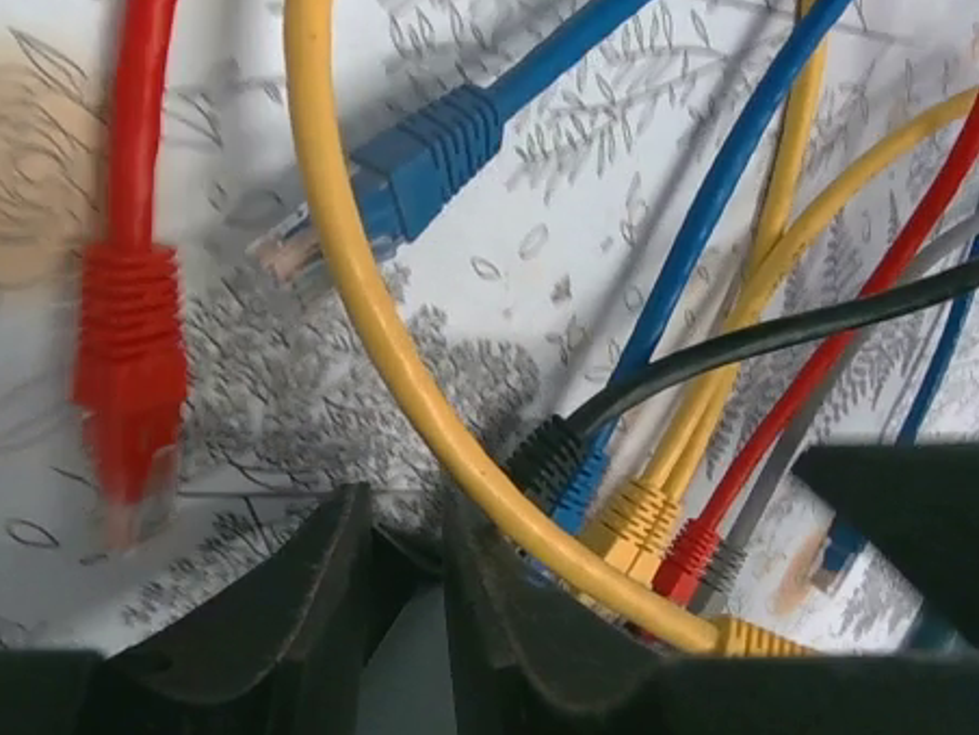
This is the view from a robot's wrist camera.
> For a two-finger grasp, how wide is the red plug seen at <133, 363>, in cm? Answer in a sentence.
I'd estimate 1.5 cm.
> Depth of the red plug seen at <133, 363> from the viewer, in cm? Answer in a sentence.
The depth is 11.3 cm.
